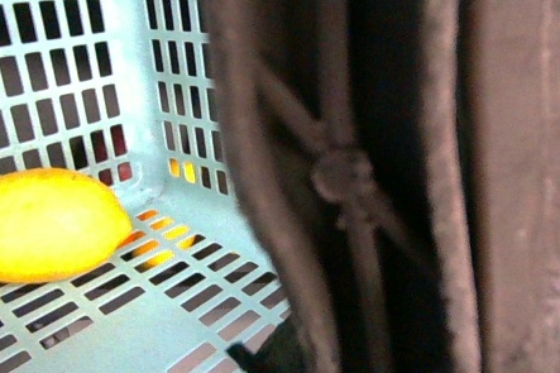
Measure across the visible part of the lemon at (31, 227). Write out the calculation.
Actual size ≈ 5.7 cm
Endpoints: (21, 173), (41, 281)
Size in pixels = √((41 − 21)² + (281 − 173)²) = 110 px
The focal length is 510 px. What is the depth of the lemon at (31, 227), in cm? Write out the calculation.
Distance from the camera = focal length × actual size ÷ size in pixels = 510 × 5.7 ÷ 110 = 26.4 cm
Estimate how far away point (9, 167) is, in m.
0.29
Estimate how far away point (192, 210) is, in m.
0.35
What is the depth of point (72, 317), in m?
0.26
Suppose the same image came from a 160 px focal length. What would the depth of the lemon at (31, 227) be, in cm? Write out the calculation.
Distance from the camera = focal length × actual size ÷ size in pixels = 160 × 5.7 ÷ 110 = 8.3 cm
